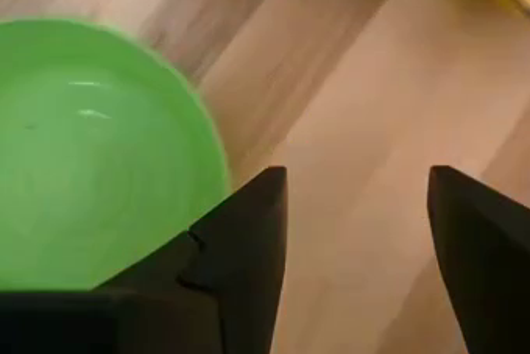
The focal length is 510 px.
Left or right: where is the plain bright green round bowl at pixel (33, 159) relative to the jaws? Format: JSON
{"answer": "left"}

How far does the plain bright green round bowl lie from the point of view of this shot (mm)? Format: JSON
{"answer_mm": 204}

